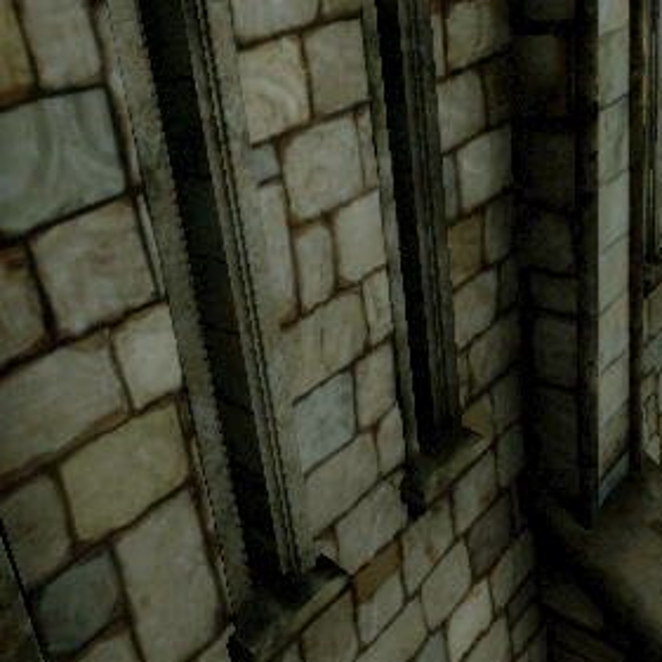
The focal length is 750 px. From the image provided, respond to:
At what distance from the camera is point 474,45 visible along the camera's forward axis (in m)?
2.94

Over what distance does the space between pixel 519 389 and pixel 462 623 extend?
1.10m

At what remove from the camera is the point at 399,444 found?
10.3 feet

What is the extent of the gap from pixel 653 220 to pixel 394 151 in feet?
8.27

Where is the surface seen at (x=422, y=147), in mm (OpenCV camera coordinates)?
(337, -705, 2845)

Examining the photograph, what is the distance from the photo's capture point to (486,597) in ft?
13.0

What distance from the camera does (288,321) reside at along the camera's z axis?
2470 mm

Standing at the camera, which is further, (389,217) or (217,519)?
(389,217)

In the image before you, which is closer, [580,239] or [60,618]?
[60,618]

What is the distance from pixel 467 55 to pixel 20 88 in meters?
1.90

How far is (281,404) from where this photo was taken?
2.52 metres

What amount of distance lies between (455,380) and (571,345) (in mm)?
599

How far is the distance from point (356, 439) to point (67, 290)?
1.42 metres

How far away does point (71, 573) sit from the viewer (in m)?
2.04

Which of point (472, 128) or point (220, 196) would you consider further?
point (472, 128)

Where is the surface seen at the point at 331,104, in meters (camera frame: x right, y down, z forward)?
(0.00, -0.74, 2.39)

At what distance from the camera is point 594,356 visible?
11.9 ft

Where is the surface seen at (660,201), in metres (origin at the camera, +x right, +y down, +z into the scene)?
(1.95, -0.82, 4.78)

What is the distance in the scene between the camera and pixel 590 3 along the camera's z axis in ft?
9.52

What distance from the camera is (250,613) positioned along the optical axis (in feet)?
8.69

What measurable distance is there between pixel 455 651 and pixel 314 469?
5.07 ft

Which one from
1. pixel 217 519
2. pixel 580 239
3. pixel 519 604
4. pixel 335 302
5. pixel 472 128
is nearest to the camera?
pixel 217 519

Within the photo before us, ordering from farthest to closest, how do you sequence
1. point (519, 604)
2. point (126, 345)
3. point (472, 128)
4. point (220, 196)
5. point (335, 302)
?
point (519, 604) > point (472, 128) > point (335, 302) > point (220, 196) > point (126, 345)
